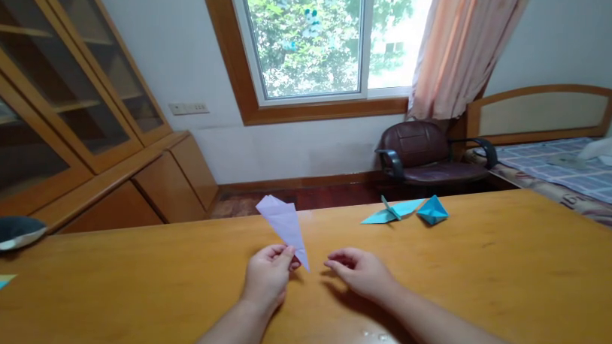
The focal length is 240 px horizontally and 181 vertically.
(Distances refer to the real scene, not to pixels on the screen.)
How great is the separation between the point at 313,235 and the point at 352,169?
152.4 centimetres

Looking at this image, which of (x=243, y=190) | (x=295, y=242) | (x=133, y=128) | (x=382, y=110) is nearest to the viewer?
(x=295, y=242)

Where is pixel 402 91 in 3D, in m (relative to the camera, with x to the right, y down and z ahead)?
(0.696, -0.764, 1.752)

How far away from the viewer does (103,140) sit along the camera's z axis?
1734 millimetres

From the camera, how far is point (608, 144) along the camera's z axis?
1.510 m

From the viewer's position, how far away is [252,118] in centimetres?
166.7

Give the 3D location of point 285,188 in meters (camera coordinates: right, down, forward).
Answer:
(-0.167, 0.190, 1.939)

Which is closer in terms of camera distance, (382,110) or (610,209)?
(610,209)

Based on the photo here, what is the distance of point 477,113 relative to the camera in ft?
5.276

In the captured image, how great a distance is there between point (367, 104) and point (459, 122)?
709 mm

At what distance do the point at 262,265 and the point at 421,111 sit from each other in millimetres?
1835

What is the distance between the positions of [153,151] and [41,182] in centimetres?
48.9

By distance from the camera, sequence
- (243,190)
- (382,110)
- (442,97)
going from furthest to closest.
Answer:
(243,190)
(382,110)
(442,97)

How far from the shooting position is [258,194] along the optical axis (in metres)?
1.962

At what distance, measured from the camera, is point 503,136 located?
170.6cm

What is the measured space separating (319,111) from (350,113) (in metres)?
0.230

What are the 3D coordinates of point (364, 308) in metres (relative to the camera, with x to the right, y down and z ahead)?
(0.092, 0.286, 0.342)

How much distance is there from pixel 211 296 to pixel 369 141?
1711 mm

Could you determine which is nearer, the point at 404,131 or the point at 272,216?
the point at 272,216

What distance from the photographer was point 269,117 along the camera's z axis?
1667mm

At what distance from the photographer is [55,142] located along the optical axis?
2.908ft

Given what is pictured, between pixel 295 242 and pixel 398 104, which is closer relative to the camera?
pixel 295 242

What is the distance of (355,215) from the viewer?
22.68 inches
